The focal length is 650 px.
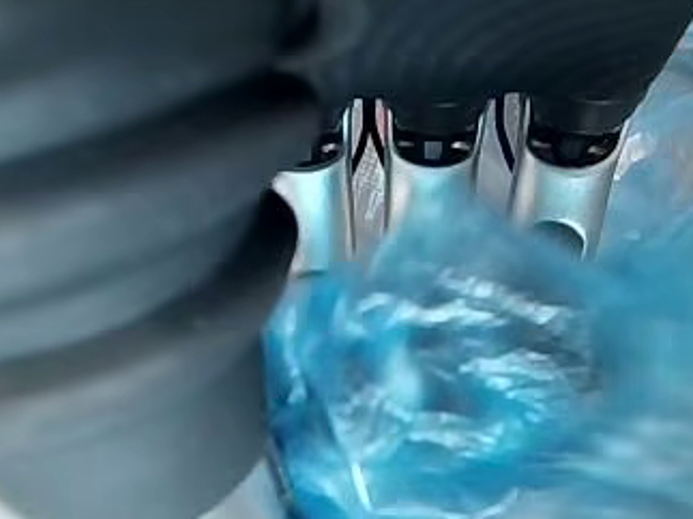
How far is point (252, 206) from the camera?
85 millimetres

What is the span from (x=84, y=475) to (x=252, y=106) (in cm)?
7.5

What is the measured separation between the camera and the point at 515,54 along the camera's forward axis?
0.087 metres

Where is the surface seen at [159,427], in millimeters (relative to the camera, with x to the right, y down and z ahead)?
(-34, 31, 116)

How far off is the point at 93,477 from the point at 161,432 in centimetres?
1.3

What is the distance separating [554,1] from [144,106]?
0.047 meters

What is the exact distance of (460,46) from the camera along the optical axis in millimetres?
83

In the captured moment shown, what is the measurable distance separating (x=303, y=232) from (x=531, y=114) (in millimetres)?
56

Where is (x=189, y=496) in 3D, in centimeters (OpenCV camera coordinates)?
(-3.1, 4.6, 12.3)

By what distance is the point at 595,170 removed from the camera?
14.1cm

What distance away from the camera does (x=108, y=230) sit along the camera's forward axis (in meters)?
0.066

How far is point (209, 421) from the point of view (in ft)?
0.397

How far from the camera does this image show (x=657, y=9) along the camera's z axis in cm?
8.2

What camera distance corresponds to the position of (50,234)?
6.5 cm

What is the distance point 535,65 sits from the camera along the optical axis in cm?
9.0

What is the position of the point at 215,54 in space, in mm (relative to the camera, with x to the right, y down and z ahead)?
(-12, -19, 63)
